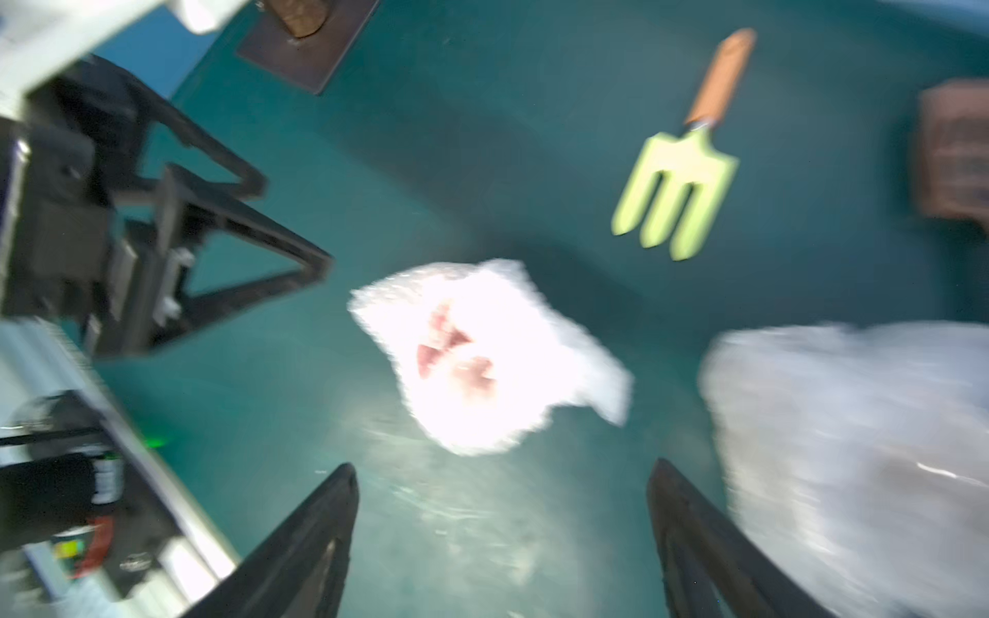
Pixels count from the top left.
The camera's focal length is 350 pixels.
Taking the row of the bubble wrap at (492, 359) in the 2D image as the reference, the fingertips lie below it.
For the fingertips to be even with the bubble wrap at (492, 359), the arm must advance 11.5 cm.
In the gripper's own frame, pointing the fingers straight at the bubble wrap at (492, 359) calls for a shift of 0.2 cm to the left and 3.9 cm down.
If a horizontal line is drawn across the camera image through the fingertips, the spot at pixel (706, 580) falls below it.
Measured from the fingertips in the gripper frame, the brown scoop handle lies 21.3 cm to the right, 13.4 cm up and 31.0 cm forward.
